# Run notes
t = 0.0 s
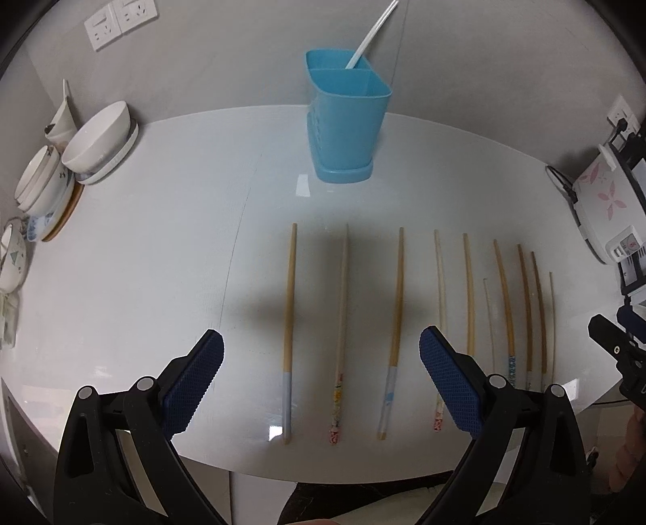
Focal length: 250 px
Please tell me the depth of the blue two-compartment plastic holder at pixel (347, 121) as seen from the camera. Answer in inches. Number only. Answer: 8.6
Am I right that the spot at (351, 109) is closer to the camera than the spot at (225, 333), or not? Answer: Yes.
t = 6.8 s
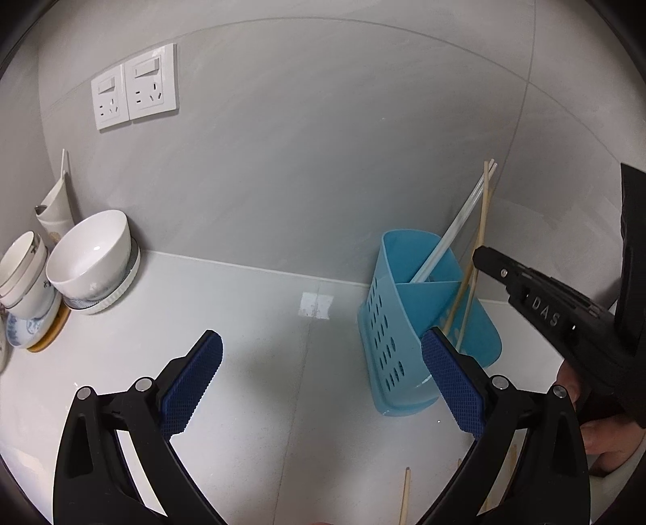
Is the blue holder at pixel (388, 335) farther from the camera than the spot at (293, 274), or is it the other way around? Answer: spot at (293, 274)
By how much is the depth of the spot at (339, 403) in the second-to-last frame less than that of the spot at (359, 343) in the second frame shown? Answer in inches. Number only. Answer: 3.2
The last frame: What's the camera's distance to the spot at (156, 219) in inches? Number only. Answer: 12.7
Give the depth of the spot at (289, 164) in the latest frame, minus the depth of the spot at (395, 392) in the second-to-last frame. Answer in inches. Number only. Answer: 1.4
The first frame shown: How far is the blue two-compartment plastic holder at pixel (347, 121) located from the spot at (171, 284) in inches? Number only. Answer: 10.4
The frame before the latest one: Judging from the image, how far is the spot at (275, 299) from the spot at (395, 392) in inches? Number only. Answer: 6.1
